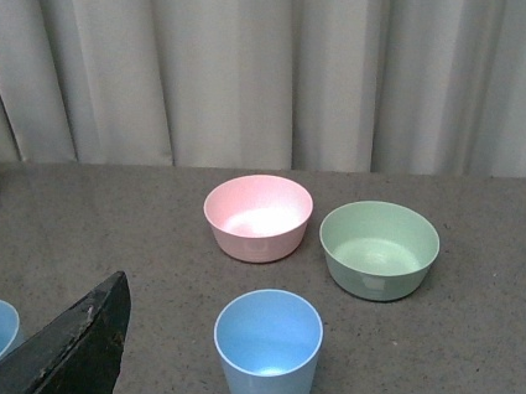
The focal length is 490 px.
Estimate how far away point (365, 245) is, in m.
0.550
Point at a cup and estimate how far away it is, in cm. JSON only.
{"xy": [269, 330], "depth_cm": 39.9}
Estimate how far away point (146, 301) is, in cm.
48.5
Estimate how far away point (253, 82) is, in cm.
62.7
